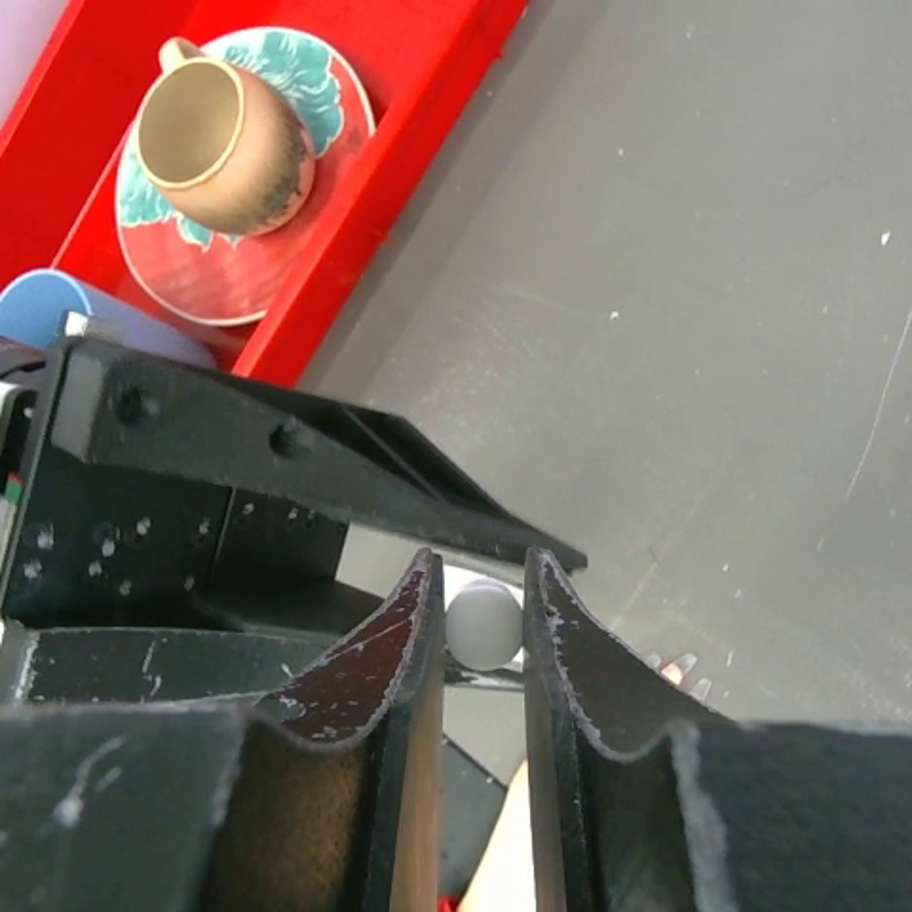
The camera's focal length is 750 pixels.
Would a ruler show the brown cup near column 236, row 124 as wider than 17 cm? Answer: no
